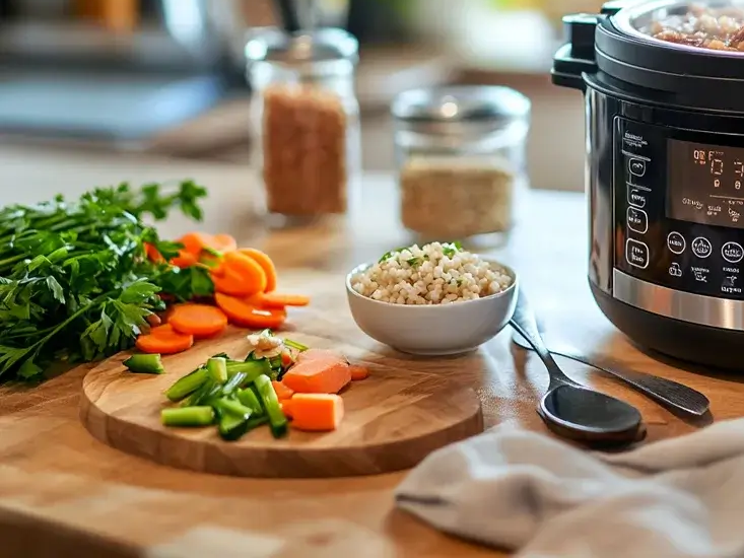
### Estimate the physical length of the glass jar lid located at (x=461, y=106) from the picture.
0.1 m.

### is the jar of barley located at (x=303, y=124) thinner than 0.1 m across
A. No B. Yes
B

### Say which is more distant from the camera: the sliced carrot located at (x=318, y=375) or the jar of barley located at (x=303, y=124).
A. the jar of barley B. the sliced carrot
A

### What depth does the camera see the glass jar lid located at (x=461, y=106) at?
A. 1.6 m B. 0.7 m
A

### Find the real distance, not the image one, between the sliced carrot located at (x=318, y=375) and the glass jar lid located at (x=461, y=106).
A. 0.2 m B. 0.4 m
B

